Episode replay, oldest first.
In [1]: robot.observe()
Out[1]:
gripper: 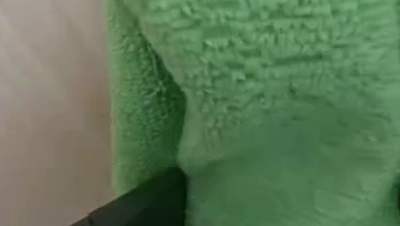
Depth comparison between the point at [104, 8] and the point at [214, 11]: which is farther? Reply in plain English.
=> That's the point at [104, 8].
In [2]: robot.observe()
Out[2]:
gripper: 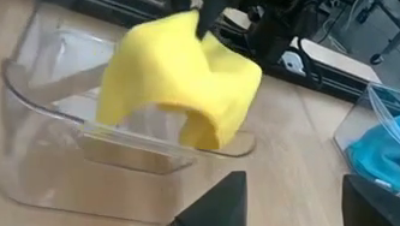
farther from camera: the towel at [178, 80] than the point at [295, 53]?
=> No
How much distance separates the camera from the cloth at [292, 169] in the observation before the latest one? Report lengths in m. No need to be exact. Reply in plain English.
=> The camera is 0.10 m from the cloth at [292, 169] in the observation before the latest one.
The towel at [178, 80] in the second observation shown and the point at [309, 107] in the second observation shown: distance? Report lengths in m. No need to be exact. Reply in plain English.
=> Around 0.39 m, point to point.
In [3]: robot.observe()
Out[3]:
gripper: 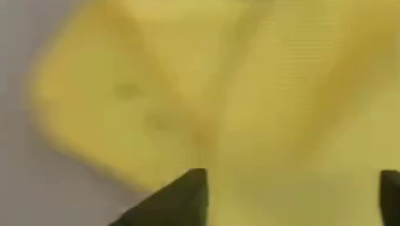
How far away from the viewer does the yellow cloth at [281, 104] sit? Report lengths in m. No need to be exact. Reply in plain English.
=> The yellow cloth at [281, 104] sits about 0.17 m away.
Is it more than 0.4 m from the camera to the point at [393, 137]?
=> No
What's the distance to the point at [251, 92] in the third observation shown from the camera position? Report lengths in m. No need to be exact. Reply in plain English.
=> Estimated at 0.17 m.
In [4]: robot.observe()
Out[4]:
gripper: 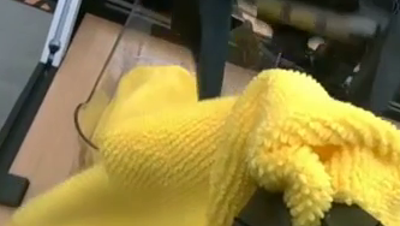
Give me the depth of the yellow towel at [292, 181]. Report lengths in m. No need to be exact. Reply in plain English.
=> It's roughly 0.08 m from the lens.
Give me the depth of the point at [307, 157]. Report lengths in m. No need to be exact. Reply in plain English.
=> Its depth is about 0.08 m.
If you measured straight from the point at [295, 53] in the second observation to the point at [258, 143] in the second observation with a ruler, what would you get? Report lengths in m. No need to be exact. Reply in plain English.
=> Somewhere around 0.23 m.
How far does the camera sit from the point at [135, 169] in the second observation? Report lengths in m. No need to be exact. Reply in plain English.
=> I'd estimate 0.36 m.
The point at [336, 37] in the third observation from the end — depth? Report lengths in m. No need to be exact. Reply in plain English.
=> The depth is 3.48 m.
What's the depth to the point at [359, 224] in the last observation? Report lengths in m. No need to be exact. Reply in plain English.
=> It's roughly 0.07 m from the lens.
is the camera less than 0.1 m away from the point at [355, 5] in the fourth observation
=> No
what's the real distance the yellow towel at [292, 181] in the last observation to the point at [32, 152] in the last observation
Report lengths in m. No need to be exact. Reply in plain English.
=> 0.33 m or so.
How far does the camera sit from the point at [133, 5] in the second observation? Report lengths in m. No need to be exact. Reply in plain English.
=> 0.50 m, roughly.
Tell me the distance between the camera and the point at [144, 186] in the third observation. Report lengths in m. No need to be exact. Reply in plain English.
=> It's roughly 0.18 m from the lens.
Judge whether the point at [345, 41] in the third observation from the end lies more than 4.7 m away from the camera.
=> No
